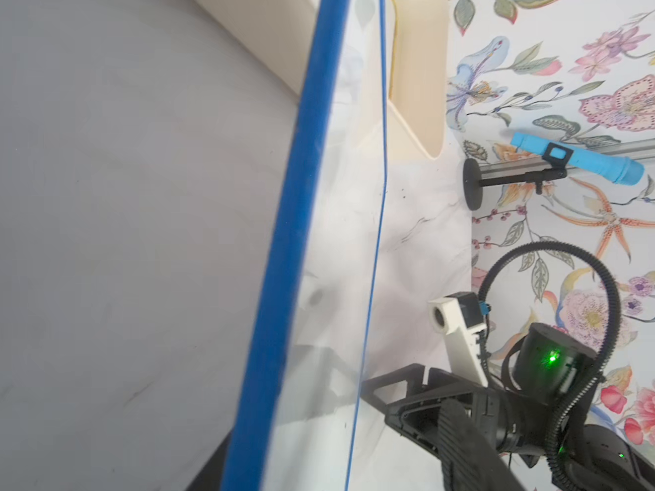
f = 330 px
<question>For this image, determine the depth of pixel (x=339, y=59).</question>
<answer>approximately 6 cm</answer>
<question>How far do you reckon pixel (x=339, y=59) is from pixel (x=535, y=260)?</question>
<answer>approximately 82 cm</answer>
<question>Is pixel (x=181, y=143) nearer the camera than pixel (x=575, y=282) is? True or false?</question>
<answer>true</answer>
<question>When you look at this photo, can you tell me which of the two, pixel (x=82, y=51) or pixel (x=535, y=260), is positioned farther away from the camera that took it?</question>
<answer>pixel (x=535, y=260)</answer>
<question>Depth estimate for pixel (x=29, y=416), please.</question>
<answer>approximately 15 cm</answer>
<question>How far is pixel (x=181, y=143) away from pixel (x=82, y=51)?</question>
<answer>approximately 6 cm</answer>
<question>How far would I have to move to get from pixel (x=35, y=110) to pixel (x=575, y=282) in a straight line?</question>
<answer>approximately 84 cm</answer>
<question>Give me the depth of pixel (x=35, y=110).</question>
<answer>approximately 16 cm</answer>
